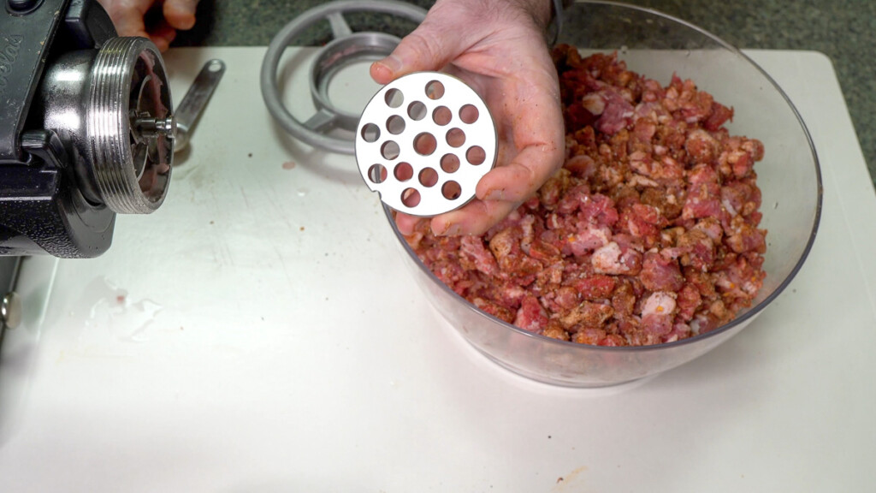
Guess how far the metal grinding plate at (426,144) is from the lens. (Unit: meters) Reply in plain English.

The estimated depth of the metal grinding plate at (426,144) from the camera is 0.466 m.

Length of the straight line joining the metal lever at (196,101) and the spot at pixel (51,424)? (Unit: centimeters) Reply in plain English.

Straight-line distance, the metal lever at (196,101) to the spot at pixel (51,424): 22.3 cm.

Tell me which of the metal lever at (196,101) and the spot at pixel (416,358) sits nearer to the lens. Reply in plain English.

Comparing how far the metal lever at (196,101) and the spot at pixel (416,358) are from the camera, the nearer is the spot at pixel (416,358).

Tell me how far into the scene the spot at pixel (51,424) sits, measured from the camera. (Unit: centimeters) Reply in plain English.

Seen from the camera, the spot at pixel (51,424) lies at a depth of 50.3 cm.

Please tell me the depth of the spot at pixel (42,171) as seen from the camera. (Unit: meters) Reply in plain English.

The z-distance from the camera to the spot at pixel (42,171) is 0.365 m.

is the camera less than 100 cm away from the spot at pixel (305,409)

yes

